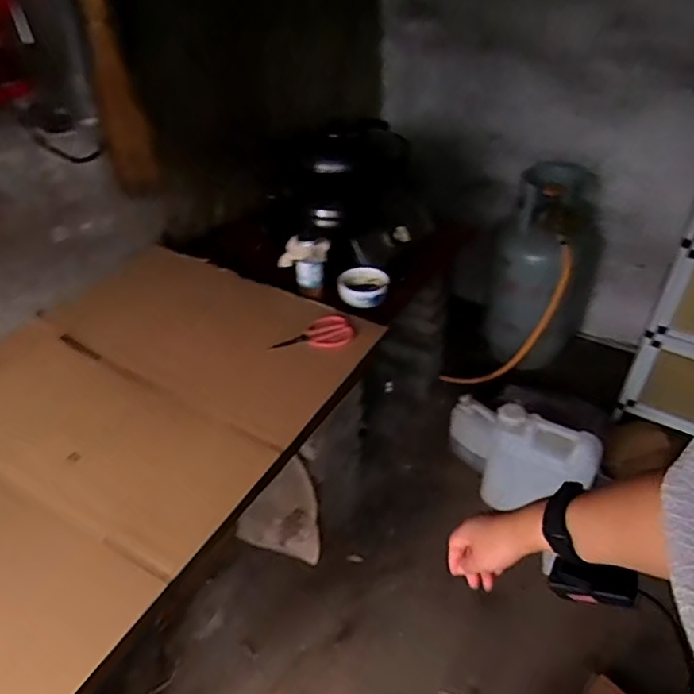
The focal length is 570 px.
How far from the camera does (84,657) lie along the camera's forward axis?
0.662m

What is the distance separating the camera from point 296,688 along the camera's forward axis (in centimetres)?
123.3

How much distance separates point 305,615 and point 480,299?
108.8cm

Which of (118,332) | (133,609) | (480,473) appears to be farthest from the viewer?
(480,473)

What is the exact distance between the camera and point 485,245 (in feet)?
5.224

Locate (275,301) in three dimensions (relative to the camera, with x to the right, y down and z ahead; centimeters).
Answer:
(-14.4, -9.2, 114.6)

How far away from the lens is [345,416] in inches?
56.05

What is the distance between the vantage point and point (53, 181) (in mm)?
1096

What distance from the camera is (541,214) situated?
1599 millimetres

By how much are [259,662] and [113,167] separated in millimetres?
1123

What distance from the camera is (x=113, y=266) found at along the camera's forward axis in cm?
125.1

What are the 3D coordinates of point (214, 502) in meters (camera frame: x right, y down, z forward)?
(-0.188, 0.221, 0.808)

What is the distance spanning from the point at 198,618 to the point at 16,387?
76.6cm

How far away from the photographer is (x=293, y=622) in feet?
4.586

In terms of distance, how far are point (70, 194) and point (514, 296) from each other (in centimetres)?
120.8

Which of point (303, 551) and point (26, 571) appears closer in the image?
point (26, 571)

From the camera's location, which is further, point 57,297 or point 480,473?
point 480,473

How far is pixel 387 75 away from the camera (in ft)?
6.352

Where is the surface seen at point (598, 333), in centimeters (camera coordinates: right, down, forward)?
(83.2, -4.3, 187.7)

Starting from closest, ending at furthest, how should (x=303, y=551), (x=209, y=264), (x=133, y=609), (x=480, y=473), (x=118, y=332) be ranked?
(x=133, y=609), (x=118, y=332), (x=209, y=264), (x=303, y=551), (x=480, y=473)

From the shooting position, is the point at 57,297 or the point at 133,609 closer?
the point at 133,609

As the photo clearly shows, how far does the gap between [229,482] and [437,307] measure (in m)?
0.997

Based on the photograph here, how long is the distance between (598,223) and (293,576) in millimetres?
1326
